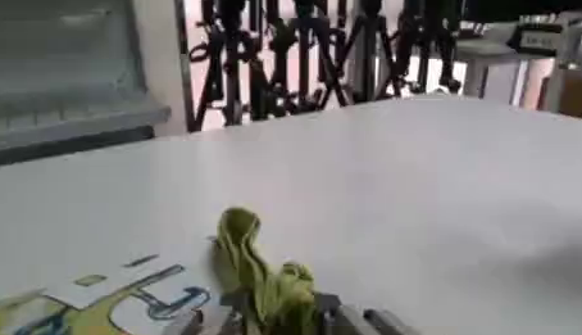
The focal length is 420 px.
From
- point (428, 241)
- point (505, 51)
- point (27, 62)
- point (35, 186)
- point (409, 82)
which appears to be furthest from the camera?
point (505, 51)

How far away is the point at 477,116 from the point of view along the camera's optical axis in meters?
0.70

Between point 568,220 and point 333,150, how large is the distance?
25.4 centimetres

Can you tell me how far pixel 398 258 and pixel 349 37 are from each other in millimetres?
1356

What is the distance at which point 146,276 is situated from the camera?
0.944ft

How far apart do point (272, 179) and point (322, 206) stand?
8.0 cm

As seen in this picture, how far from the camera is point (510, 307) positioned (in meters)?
0.27

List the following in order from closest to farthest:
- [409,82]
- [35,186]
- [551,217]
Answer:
[551,217] < [35,186] < [409,82]

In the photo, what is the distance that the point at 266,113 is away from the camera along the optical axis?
1228mm

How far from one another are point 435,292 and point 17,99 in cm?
120.5

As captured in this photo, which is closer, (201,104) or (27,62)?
(27,62)

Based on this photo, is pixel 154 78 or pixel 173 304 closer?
pixel 173 304

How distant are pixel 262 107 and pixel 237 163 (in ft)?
2.30

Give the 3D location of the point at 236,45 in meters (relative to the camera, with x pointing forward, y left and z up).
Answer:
(1.215, 0.157, 0.343)

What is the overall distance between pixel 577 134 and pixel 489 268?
1.356 feet

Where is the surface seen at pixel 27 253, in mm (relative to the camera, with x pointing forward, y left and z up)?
(314, 209, -68)

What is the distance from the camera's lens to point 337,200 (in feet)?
1.33

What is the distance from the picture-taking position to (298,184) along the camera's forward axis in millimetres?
444

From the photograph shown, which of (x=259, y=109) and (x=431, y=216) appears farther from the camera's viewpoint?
(x=259, y=109)

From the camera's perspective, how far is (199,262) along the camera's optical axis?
30.6 centimetres

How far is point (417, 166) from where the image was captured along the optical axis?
1.614 ft

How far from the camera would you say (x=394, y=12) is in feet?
5.45

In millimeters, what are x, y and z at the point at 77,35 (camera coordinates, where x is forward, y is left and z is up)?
(1184, 612, 378)
